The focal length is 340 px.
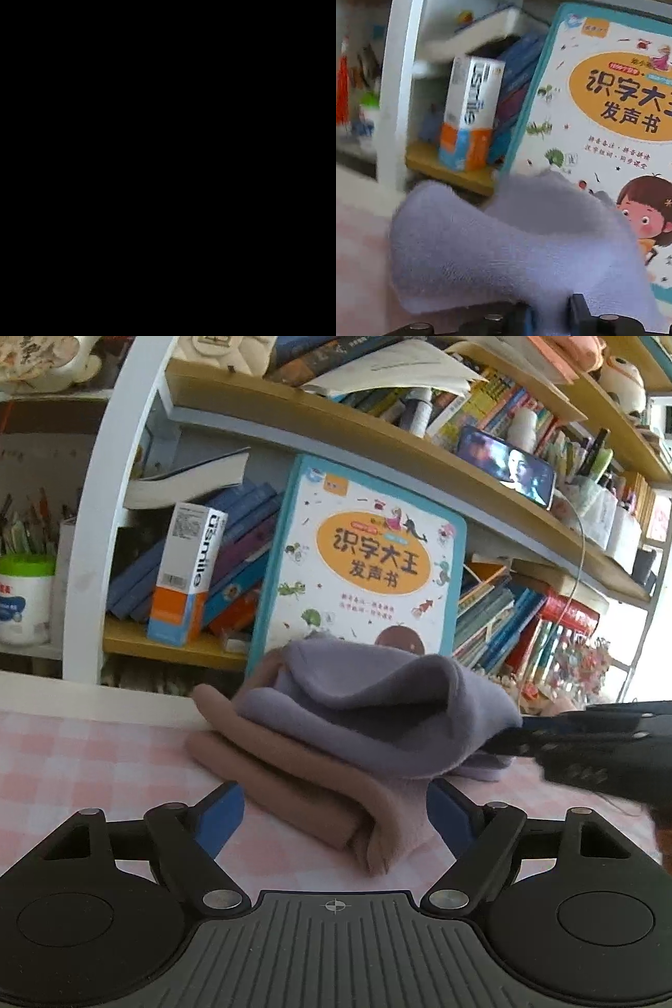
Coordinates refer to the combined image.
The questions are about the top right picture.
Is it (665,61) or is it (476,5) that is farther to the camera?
(476,5)

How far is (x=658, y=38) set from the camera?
322 mm

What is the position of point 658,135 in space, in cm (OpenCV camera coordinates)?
(15.2, -3.6, 31.7)

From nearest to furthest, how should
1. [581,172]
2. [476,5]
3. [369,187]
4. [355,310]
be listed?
1. [355,310]
2. [581,172]
3. [369,187]
4. [476,5]

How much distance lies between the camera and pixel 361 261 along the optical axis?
0.982 ft

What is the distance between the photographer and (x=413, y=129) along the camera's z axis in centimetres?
48.0

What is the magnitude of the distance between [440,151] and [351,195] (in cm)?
13.3

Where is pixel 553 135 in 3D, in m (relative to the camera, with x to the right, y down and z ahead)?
(0.051, -0.035, 0.361)

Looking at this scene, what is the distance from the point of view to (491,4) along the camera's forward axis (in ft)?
1.930

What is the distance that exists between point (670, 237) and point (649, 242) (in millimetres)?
22

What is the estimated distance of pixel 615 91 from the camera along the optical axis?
1.108ft

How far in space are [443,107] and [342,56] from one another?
20.0 centimetres

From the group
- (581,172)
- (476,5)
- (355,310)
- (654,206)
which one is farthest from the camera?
(476,5)

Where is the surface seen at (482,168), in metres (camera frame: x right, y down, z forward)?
(-0.029, 0.000, 0.460)

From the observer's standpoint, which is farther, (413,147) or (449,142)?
(413,147)

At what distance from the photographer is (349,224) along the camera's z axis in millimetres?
356

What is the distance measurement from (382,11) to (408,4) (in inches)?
19.31

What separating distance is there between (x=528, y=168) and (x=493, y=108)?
110mm

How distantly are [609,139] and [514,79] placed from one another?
167 mm

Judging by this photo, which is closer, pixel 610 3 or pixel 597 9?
pixel 597 9

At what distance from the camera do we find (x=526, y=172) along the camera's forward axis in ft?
1.211

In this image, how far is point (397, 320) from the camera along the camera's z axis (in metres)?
0.237

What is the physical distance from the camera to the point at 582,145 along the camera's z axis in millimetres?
347
